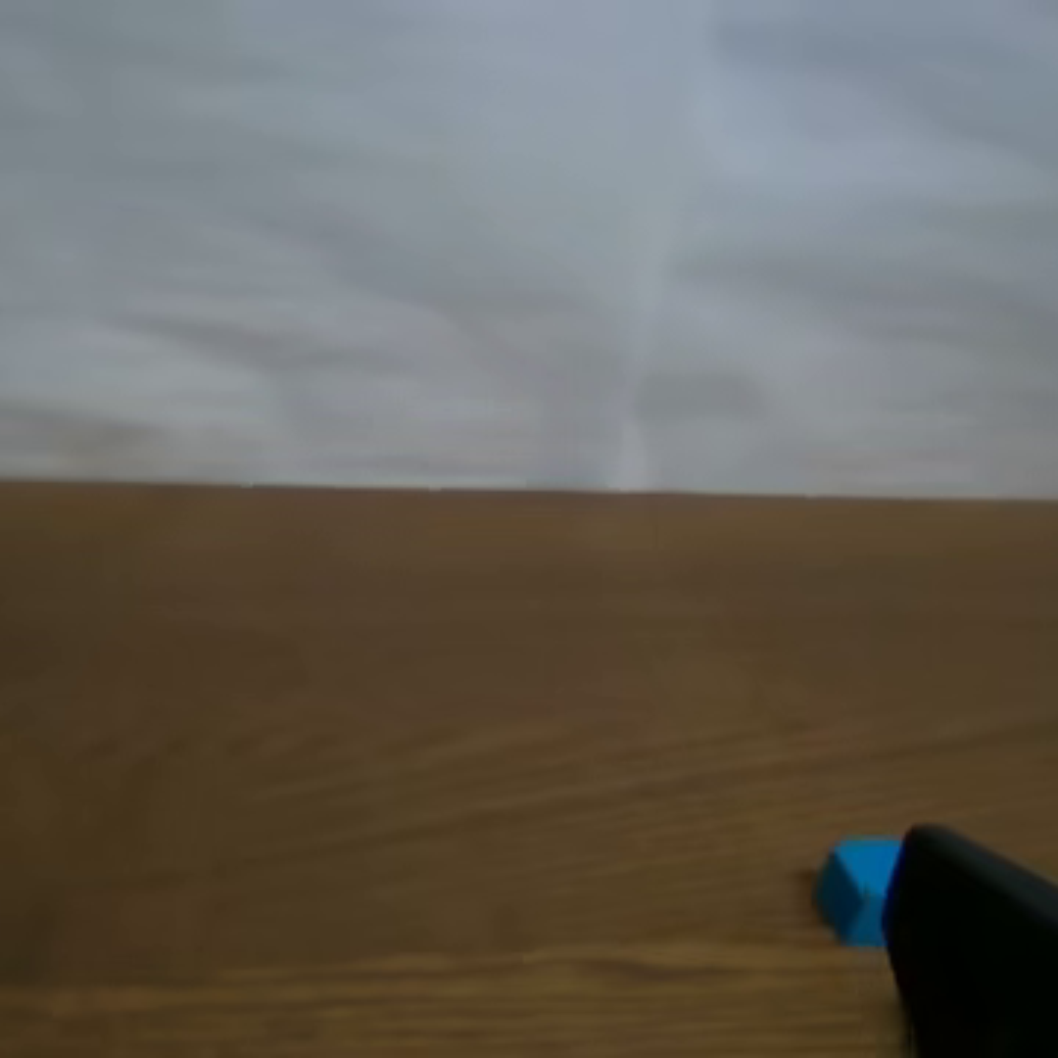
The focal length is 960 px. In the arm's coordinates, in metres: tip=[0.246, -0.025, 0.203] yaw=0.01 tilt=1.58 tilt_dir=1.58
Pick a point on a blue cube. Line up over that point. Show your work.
Blue cube: at (859, 889)
Spot straight below the gripper: below the picture
Error right in the picture ≈ 0.167 m
Error up in the picture ≈ 0.193 m
Picture right, in the arm's axes = (cos(yaw), sin(yaw)) = (cos(0.01), sin(0.01)) = (1.000, 0.010)
Picture up, in the arm's axes = (-sin(yaw), cos(yaw)) = (-0.010, 1.000)
Move = error right × picture right + error up × picture up = 0.167 × (1.000, 0.010) + 0.193 × (-0.010, 1.000) = (0.165, 0.195) m
Target = tip + move = (0.246, -0.025) + (0.165, 0.195) = (0.411, 0.170) m
Distance to move = √(0.165² + 0.195²) = 0.255 m
Lined up to begin with (within 0.02 m)? 0.255 ≥ 0.02, so no
